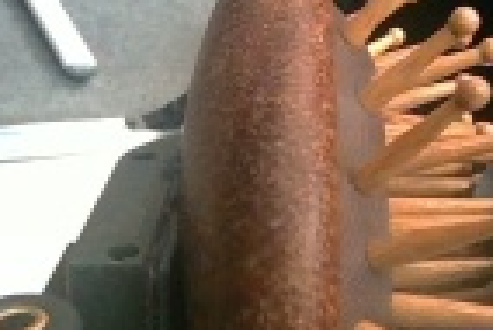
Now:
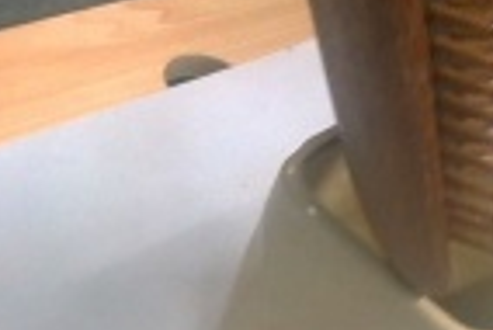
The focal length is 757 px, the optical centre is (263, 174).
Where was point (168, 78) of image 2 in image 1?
hidden
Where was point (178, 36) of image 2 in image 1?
hidden
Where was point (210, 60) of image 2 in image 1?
hidden
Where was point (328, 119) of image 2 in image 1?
out of view
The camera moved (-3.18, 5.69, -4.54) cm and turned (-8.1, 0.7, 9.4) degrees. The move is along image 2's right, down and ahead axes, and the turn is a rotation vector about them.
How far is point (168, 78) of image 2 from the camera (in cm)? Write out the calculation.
Same point in image 1: hidden, so can't triangulate
Estimated depth ~ 43.1 cm
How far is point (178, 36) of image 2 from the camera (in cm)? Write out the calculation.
Same point in image 1: hidden, so can't triangulate
Estimated depth ~ 46.5 cm
